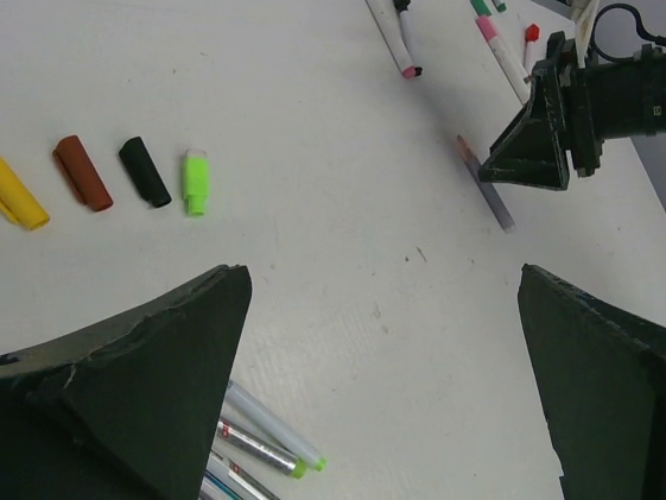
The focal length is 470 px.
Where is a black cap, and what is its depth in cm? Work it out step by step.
Location: (135, 158)
Opposite edges: (127, 142), (160, 206)
Apparent size = √((160 - 127)² + (206 - 142)²) = 72 px
Actual size ≈ 4.1 cm
Distance from the camera = focal length · actual size / apparent size = 470 · 4.1 / 72 = 26.8 cm
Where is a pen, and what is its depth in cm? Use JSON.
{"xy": [241, 399], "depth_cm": 25.2}
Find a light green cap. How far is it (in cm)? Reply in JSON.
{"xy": [196, 164], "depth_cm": 27.9}
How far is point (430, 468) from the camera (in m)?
0.311
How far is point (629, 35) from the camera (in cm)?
70.3
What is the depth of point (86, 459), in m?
0.072
